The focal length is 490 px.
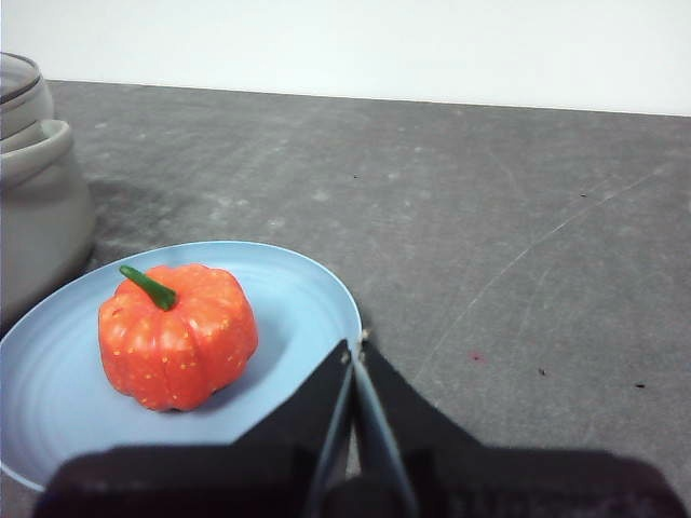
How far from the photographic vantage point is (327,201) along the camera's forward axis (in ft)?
1.525

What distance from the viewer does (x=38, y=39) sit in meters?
0.828

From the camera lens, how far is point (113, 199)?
1.544ft

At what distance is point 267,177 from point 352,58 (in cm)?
32.1

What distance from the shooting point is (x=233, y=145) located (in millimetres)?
590

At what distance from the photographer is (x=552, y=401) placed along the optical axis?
0.266 meters

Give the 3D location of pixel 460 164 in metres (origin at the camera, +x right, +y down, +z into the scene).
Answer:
(0.116, -0.102, 0.534)

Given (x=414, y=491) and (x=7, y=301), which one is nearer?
(x=414, y=491)

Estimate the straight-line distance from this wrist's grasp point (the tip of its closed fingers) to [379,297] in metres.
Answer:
0.210

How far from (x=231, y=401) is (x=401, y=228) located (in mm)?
216

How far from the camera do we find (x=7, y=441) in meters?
0.231

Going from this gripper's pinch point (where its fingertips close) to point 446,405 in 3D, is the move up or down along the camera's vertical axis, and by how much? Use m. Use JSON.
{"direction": "down", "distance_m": 0.054}

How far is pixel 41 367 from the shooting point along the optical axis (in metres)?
0.278

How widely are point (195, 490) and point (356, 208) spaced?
0.407 meters

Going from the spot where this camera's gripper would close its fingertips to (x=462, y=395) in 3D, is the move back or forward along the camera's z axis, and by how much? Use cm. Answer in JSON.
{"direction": "forward", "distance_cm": 13.6}

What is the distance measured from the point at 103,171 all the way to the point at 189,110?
0.215 metres

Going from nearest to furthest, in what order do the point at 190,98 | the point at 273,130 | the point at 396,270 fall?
1. the point at 396,270
2. the point at 273,130
3. the point at 190,98

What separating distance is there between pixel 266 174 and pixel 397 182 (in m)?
0.141

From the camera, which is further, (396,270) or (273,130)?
(273,130)

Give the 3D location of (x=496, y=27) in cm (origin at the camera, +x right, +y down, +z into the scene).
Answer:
(19.3, -31.3, 66.4)

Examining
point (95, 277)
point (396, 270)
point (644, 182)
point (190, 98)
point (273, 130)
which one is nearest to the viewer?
point (95, 277)

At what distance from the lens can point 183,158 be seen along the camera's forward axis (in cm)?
55.5

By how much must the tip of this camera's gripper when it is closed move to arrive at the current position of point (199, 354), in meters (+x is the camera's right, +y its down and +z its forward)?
(-0.075, 0.021, 0.103)

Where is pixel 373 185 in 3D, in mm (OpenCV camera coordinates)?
(19, -74, 494)

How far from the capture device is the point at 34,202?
0.280 metres

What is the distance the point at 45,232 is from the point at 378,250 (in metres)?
0.228

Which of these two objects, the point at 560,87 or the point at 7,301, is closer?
the point at 7,301
